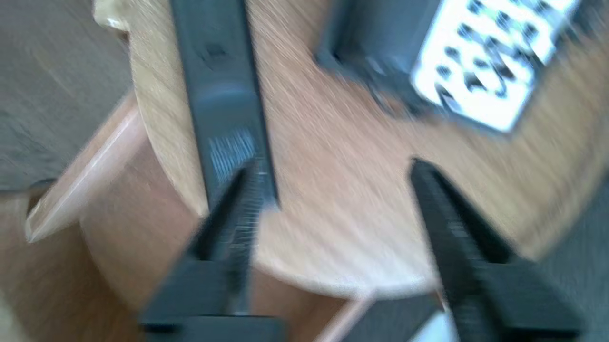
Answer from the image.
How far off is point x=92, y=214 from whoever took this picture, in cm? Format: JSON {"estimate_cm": 31.8}
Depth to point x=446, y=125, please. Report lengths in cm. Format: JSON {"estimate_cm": 25.9}
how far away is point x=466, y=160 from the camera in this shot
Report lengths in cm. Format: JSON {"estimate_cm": 26.5}
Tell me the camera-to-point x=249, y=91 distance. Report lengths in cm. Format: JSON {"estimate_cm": 22.4}
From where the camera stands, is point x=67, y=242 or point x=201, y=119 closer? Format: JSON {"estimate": "point x=201, y=119"}
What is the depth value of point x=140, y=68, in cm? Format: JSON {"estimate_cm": 23.1}
